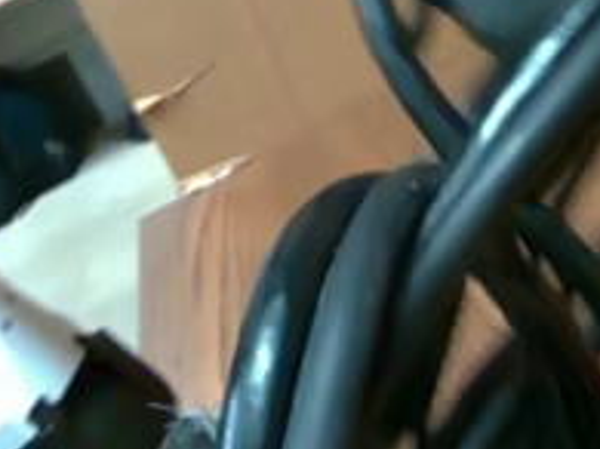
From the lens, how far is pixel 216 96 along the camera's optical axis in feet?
3.153

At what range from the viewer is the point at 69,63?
298.9cm

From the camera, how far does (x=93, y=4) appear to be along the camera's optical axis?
90.4cm

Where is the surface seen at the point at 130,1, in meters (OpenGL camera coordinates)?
(-0.156, 0.207, -0.906)

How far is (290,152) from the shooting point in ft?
3.161

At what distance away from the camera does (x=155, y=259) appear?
891 millimetres

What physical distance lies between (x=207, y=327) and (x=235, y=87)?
28.9 cm

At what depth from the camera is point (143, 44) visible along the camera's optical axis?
927mm

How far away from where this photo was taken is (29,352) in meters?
0.434

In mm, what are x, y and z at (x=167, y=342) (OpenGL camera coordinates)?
(-99, -87, -767)

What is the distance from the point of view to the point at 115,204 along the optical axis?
273.7 centimetres

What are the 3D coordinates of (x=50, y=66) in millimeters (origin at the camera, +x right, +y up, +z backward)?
(-746, 478, -2964)

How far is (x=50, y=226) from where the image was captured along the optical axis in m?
2.809
